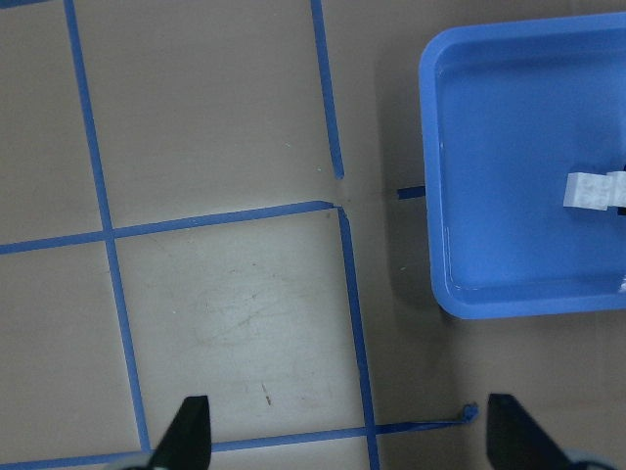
How far should the hand move laterally to line up with the bar at <591, 189>?

24.3 cm to the right or so.

Looking down the gripper's axis, how far ahead of the tips is the tray at <432, 197>?

About 26.3 cm along the axis.

what's the side-to-side gap from the fingers to the tray at <432, 197>

From here, 9.5 cm to the right.

how far forward must the claw go to be level with the bar at <591, 189>

The bar at <591, 189> is 26.7 cm ahead.

in my own camera frame should I move up or down so I'm pointing straight at the bar at <591, 189>

Shift up, then it points at the bar at <591, 189>.

